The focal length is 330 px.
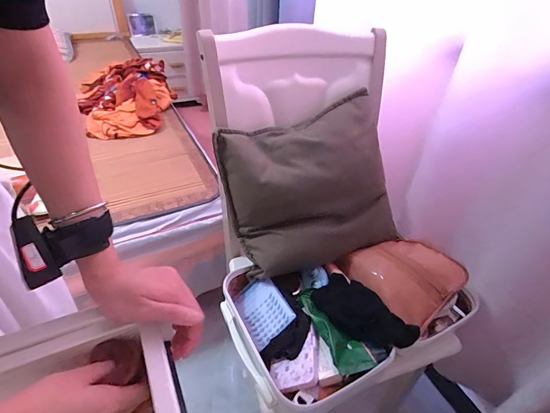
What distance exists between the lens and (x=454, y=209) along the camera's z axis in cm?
75.1

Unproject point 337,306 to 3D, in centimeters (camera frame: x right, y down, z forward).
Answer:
(12.6, 20.0, 66.6)

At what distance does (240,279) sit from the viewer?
721 millimetres

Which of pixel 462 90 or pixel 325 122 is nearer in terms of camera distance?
pixel 462 90

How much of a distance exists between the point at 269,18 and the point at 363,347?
1057 mm

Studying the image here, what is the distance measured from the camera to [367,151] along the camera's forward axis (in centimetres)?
69.7

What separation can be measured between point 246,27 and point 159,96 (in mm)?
474

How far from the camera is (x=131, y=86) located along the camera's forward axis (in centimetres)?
135.1

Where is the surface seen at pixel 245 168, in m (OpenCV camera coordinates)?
(-0.056, -0.075, 0.645)

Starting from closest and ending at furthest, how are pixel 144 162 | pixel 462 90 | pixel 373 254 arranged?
pixel 462 90, pixel 373 254, pixel 144 162

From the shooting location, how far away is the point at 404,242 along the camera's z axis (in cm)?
73.6

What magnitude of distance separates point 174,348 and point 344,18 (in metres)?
0.914

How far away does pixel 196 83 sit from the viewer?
218.5 centimetres

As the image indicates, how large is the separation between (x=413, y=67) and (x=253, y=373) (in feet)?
2.511

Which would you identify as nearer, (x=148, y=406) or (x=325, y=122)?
(x=148, y=406)

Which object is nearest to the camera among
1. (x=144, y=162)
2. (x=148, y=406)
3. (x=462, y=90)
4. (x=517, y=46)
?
(x=148, y=406)

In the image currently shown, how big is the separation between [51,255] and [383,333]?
52.7cm

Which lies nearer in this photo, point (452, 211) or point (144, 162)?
point (452, 211)

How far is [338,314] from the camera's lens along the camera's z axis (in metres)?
0.656

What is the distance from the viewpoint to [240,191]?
659 mm

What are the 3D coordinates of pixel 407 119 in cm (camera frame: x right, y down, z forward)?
(33.2, -21.8, 83.4)

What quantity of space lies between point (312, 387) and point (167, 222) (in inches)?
21.70

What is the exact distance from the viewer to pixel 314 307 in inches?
24.99
